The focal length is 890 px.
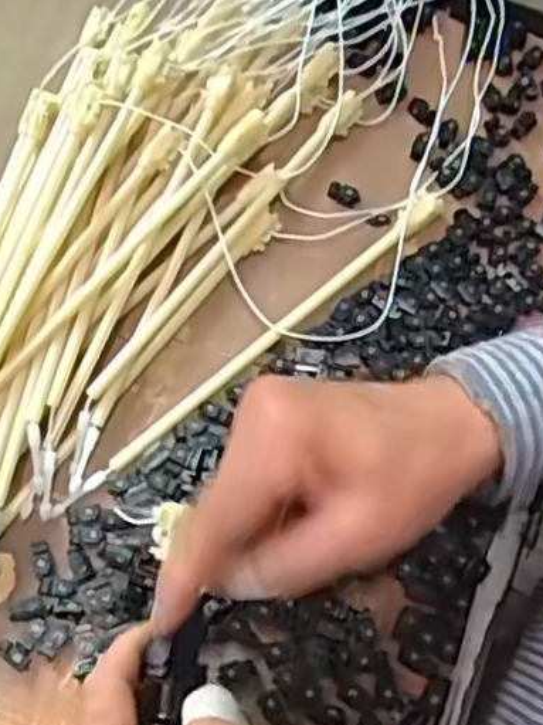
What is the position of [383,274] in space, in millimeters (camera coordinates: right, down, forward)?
(52, -41, 423)

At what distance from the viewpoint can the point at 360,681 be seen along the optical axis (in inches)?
14.11

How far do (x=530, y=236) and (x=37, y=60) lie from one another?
26.5 centimetres

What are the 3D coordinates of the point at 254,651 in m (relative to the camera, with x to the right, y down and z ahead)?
(-0.007, 0.119, 0.361)

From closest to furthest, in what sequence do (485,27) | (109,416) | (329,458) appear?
(329,458), (109,416), (485,27)

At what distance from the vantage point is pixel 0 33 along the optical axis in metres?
0.465

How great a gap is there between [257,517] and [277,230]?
180mm

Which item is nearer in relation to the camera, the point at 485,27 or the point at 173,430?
the point at 173,430

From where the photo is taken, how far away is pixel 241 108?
1.402ft

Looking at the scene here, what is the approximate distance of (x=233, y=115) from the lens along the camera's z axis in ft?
1.392

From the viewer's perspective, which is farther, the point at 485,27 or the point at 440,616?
the point at 485,27

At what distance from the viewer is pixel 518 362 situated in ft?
1.021

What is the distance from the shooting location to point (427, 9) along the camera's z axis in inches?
18.65

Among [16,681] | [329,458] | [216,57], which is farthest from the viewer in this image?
[216,57]

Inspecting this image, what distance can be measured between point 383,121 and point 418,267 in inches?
3.33

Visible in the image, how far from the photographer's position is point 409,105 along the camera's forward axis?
0.461 metres

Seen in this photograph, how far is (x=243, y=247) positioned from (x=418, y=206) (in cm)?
8.8

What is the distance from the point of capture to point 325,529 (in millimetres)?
286

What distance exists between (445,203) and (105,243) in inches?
6.49

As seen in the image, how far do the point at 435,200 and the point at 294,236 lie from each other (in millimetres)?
71

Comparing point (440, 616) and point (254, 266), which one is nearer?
point (440, 616)

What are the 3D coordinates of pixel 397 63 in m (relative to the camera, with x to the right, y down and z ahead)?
(0.064, -0.153, 0.468)

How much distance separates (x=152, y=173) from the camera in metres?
0.409
